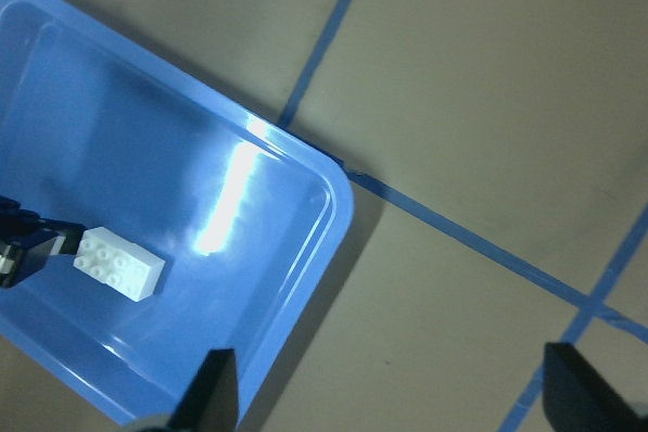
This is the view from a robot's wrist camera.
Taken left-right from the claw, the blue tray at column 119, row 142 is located 19.7 cm left.
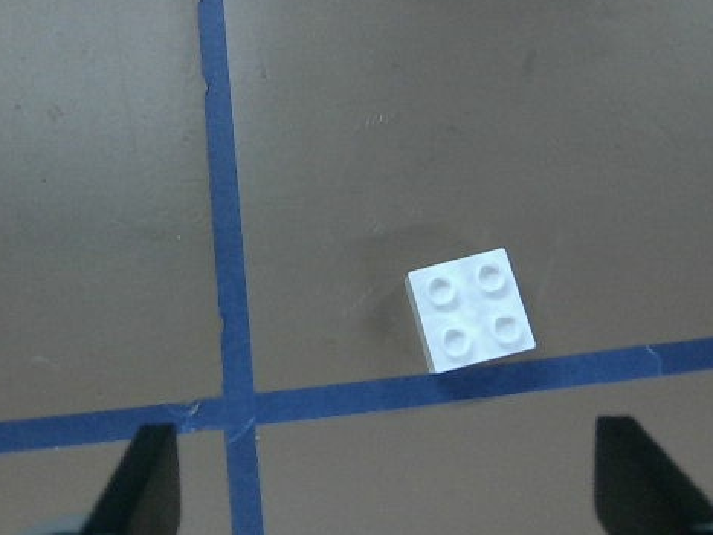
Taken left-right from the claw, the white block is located 3.1 cm right.
